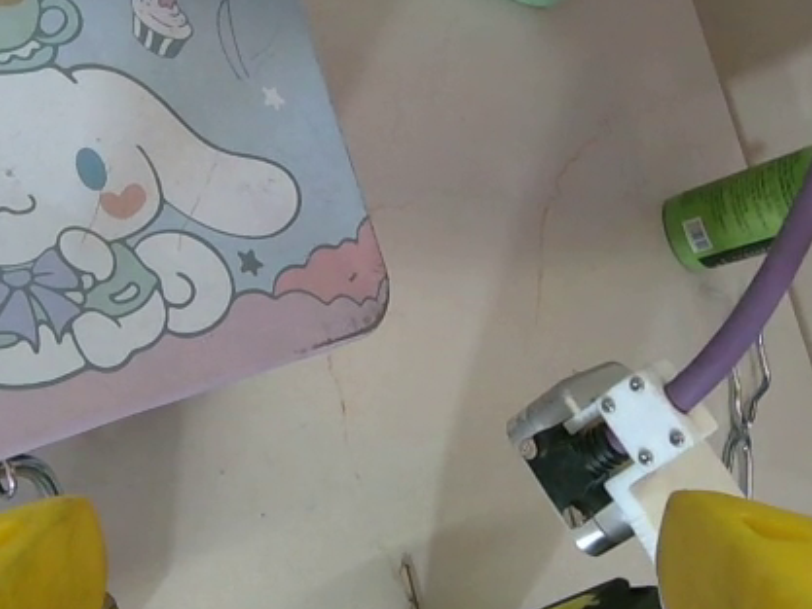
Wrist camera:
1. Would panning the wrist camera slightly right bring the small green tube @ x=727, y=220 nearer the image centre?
Yes
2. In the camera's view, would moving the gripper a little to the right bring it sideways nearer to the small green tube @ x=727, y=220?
Yes
